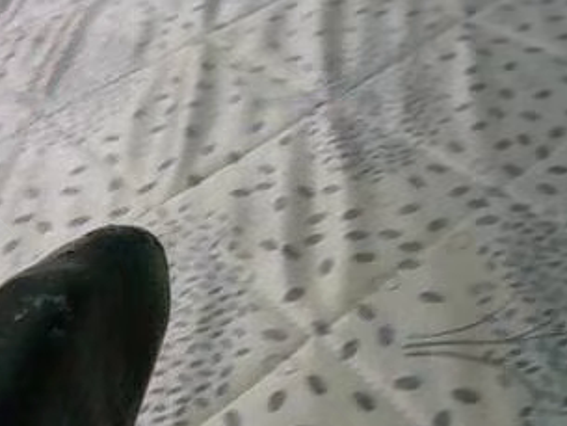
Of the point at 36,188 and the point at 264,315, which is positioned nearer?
the point at 264,315

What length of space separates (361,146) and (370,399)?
0.13 m

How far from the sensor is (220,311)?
0.28 meters

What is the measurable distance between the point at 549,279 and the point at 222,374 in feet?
0.40

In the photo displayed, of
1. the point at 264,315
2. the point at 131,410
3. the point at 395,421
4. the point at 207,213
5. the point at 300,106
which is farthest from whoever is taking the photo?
the point at 300,106

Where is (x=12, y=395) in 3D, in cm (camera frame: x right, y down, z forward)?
(-2.3, 1.5, 6.6)

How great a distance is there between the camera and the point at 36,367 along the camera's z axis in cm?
6.9

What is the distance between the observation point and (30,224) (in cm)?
33.5

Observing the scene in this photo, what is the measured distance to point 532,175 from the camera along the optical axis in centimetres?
30.4

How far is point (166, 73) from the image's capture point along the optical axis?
1.322 feet

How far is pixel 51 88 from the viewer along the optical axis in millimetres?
410

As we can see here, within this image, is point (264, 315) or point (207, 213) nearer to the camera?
point (264, 315)

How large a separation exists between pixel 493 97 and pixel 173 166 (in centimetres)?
15.0

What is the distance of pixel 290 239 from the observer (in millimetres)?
300

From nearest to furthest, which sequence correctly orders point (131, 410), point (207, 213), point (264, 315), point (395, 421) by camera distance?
point (131, 410) → point (395, 421) → point (264, 315) → point (207, 213)

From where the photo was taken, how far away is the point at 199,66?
404 mm

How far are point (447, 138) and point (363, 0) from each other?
13.4cm

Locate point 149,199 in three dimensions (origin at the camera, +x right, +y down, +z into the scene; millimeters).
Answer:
(-57, -6, 332)

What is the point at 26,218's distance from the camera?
1.109ft

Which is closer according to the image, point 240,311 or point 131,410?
point 131,410

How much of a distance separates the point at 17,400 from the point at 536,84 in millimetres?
325

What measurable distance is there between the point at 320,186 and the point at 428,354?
96 mm

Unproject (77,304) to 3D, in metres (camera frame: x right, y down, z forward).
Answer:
(-0.020, 0.009, 0.077)
